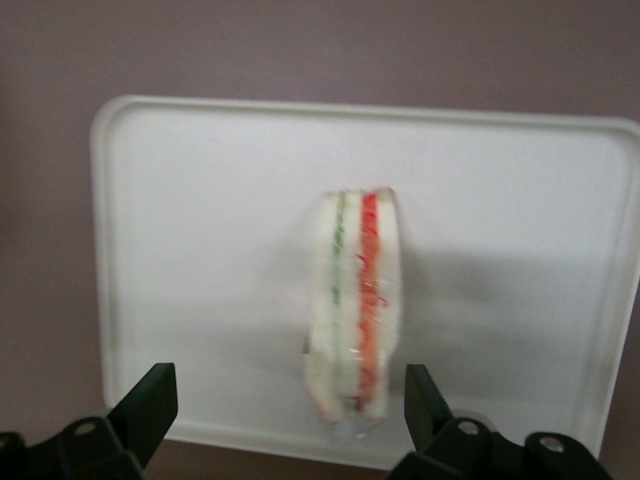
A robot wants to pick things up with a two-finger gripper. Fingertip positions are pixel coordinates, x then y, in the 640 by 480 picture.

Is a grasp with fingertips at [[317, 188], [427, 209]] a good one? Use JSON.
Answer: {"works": false, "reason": "slips"}

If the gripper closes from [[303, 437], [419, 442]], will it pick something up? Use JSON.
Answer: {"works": false, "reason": "misses"}

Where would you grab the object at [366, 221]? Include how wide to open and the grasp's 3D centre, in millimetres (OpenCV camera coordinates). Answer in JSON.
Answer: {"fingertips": [[294, 303], [418, 307]], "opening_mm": 72, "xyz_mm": [19, 35, 227]}

